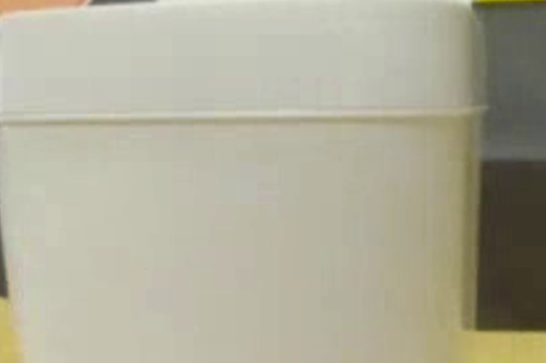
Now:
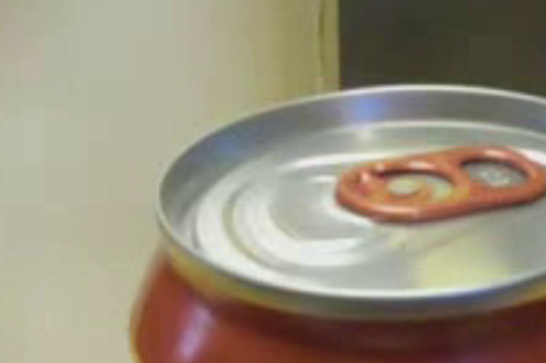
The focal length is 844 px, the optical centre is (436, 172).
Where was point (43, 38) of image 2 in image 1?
[251, 245]
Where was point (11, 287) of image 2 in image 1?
out of view
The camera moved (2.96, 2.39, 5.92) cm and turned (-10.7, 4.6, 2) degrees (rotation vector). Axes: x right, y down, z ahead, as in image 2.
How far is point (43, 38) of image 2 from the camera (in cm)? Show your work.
Match in image 1: (251, 245)
Lens distortion: too large to triangulate
Estimated depth ≈ 23.9 cm
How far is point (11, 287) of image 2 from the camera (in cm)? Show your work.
Match in image 1: out of view, so can't triangulate
Estimated depth ≈ 26.8 cm
